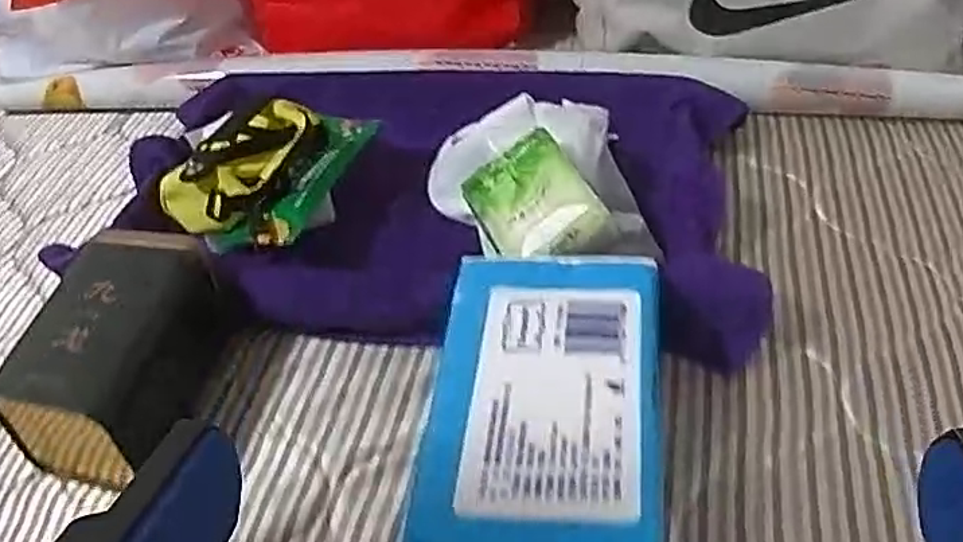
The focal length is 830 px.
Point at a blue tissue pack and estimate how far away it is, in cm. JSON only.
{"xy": [545, 439], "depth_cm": 29.5}
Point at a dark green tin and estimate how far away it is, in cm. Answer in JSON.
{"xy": [101, 358], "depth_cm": 32.3}
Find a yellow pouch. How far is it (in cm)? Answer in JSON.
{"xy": [236, 163], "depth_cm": 45.2}
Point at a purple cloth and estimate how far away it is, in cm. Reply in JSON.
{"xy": [404, 250], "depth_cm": 46.3}
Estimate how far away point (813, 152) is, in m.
0.54
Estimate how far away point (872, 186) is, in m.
0.51
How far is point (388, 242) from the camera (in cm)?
46.9
